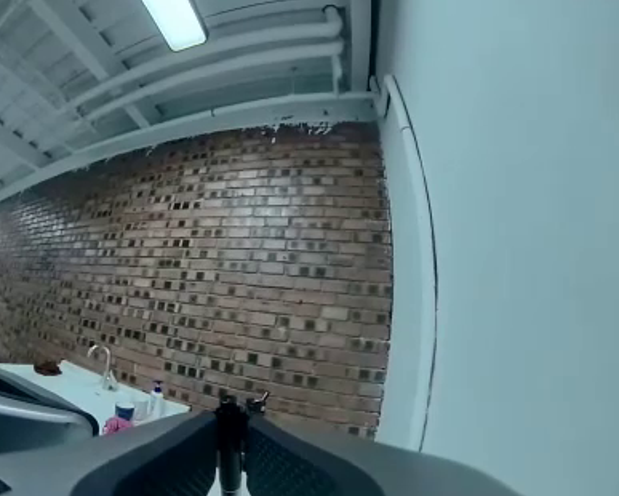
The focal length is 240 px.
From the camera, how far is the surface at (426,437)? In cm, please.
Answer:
The surface at (426,437) sits about 49.9 centimeters away.
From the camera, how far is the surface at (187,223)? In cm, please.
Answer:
The surface at (187,223) sits about 125.6 centimeters away.
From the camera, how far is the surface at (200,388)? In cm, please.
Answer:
The surface at (200,388) sits about 91.3 centimeters away.
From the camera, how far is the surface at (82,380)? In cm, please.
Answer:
The surface at (82,380) sits about 82.3 centimeters away.
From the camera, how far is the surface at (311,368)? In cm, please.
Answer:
The surface at (311,368) sits about 95.6 centimeters away.
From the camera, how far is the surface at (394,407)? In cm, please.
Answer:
The surface at (394,407) sits about 76.0 centimeters away.
